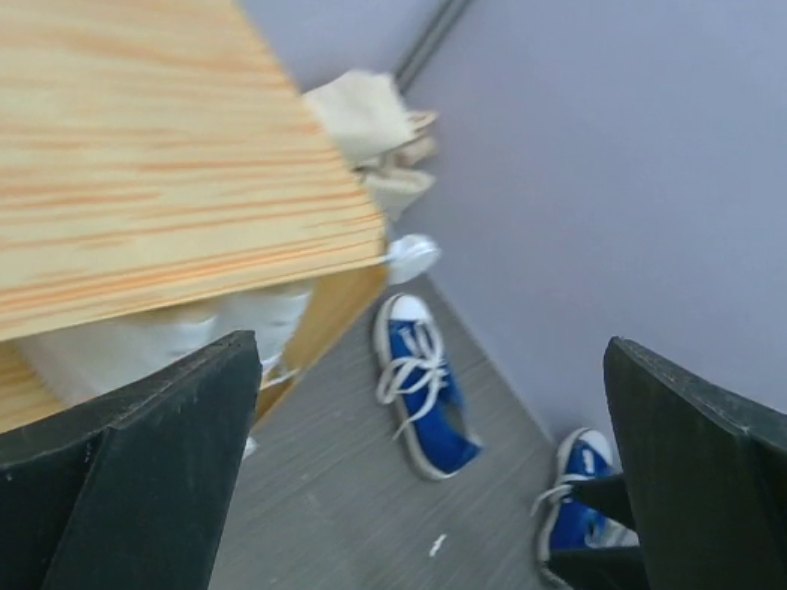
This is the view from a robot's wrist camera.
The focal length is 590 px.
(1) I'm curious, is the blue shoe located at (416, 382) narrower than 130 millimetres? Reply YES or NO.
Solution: YES
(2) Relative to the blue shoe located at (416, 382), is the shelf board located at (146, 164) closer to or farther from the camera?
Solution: Closer
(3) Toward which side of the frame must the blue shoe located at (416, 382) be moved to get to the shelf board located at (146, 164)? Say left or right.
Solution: Left
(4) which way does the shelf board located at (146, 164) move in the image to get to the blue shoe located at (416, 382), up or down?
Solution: Down
